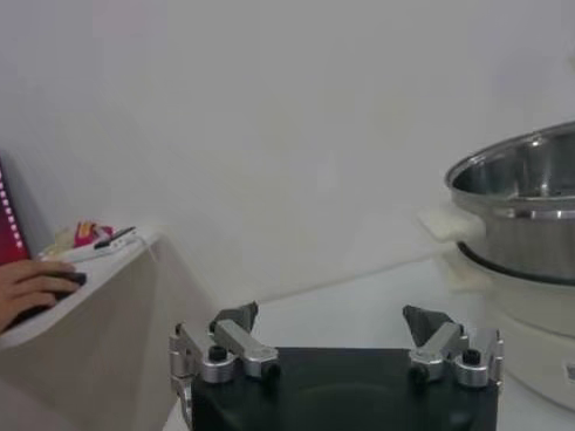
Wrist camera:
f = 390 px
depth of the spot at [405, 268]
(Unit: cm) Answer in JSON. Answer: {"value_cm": 71.1}
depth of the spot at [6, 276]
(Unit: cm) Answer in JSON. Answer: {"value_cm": 47.5}
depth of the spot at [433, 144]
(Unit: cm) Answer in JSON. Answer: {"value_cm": 66.7}
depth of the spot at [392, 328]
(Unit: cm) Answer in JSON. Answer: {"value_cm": 56.2}
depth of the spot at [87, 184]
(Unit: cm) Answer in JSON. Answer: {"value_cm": 77.8}
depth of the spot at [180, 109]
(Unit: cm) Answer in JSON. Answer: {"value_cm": 70.8}
